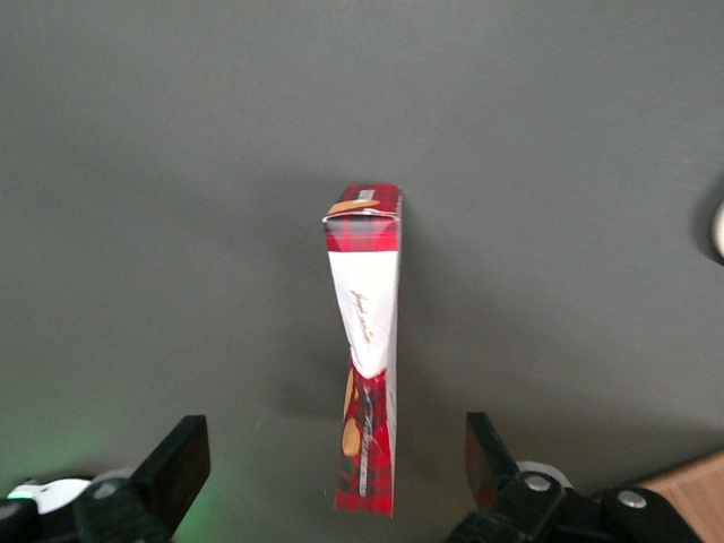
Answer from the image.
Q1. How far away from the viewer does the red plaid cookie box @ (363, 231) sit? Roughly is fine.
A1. 22 centimeters.

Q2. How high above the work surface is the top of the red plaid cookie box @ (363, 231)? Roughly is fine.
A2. 11 centimeters.

